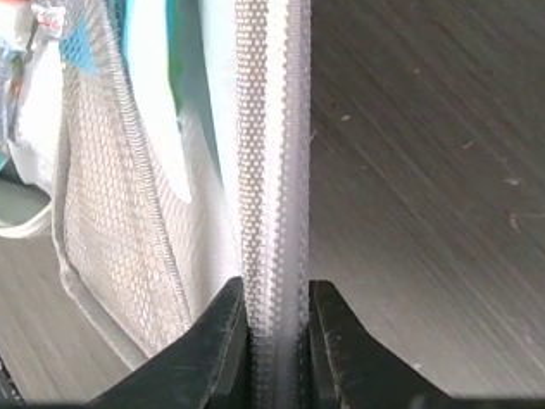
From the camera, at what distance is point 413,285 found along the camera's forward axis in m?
0.32

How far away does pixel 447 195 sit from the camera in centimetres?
31.2

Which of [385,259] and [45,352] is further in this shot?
[45,352]

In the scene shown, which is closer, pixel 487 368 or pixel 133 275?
pixel 133 275

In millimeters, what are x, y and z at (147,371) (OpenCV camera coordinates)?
(-17, 23, 93)

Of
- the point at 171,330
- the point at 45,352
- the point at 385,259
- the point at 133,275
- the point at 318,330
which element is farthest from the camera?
the point at 45,352

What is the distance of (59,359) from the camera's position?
436 mm

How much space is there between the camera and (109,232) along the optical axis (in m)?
0.28

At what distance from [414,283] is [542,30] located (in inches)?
5.00

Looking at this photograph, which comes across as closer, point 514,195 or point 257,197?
point 257,197

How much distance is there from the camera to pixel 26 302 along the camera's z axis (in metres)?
0.45

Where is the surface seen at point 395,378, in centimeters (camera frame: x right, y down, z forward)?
(1.6, 2.3, 8.9)

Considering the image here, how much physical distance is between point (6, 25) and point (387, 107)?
0.748ft

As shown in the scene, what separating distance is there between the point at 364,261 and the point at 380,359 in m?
0.24

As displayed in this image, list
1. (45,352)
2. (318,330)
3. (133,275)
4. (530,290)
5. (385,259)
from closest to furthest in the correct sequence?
(318,330) → (133,275) → (530,290) → (385,259) → (45,352)

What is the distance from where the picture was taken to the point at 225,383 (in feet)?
0.29

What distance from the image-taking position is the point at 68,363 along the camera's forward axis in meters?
0.43

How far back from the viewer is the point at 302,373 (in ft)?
0.39

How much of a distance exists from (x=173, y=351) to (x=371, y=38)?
260mm

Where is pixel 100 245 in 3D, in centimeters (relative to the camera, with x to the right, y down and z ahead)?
(-7.0, 1.7, 28.0)

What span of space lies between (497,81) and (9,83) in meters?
0.28

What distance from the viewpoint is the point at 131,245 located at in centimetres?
26.5

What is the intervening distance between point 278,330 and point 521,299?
208mm
